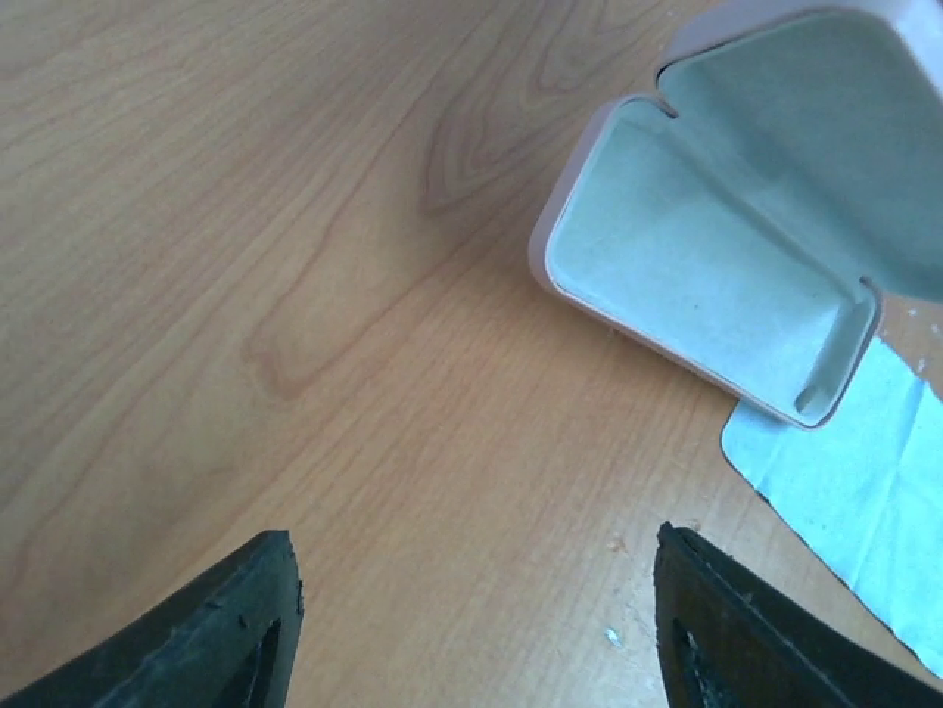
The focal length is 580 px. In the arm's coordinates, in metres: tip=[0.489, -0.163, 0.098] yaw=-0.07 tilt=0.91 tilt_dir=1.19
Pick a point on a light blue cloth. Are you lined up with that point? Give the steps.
Light blue cloth: pixel (856, 483)
Going straight down, the gripper lands at: (369, 587)
Offset right in the image ≈ 0.220 m
Offset up in the image ≈ 0.046 m
Image right, in the arm's axes = (cos(yaw), sin(yaw)) = (cos(-0.07), sin(-0.07)) = (0.998, -0.070)
Image up, in the arm's axes = (-sin(yaw), cos(yaw)) = (0.070, 0.998)
Move = offset right * image right + offset up * image up = 0.220 * (0.998, -0.070) + 0.046 * (0.070, 0.998) = (0.223, 0.031) m
New position = tip + move = (0.489, -0.163) + (0.223, 0.031) = (0.712, -0.132) m
Length of the move = sqrt(0.223^2 + 0.031^2) = 0.225 m
Lined up (within 0.02 m)? 0.225 >= 0.02, so no
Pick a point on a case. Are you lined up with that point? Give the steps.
Case: pixel (731, 217)
Going straight down, the gripper lands at: (369, 587)
Offset right in the image ≈ 0.121 m
Offset up in the image ≈ 0.130 m
Image right, in the arm's axes = (cos(yaw), sin(yaw)) = (cos(-0.07), sin(-0.07)) = (0.998, -0.070)
Image up, in the arm's axes = (-sin(yaw), cos(yaw)) = (0.070, 0.998)
Move = offset right * image right + offset up * image up = 0.121 * (0.998, -0.070) + 0.130 * (0.070, 0.998) = (0.130, 0.121) m
New position = tip + move = (0.489, -0.163) + (0.130, 0.121) = (0.619, -0.042) m
Length of the move = sqrt(0.130^2 + 0.121^2) = 0.178 m
Lined up (within 0.02 m)? 0.178 >= 0.02, so no
